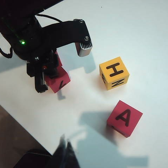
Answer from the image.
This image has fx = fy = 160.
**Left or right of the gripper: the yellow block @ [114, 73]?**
Pretty sure it's right.

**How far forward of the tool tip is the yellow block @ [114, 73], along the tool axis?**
Looks like 9.7 in.

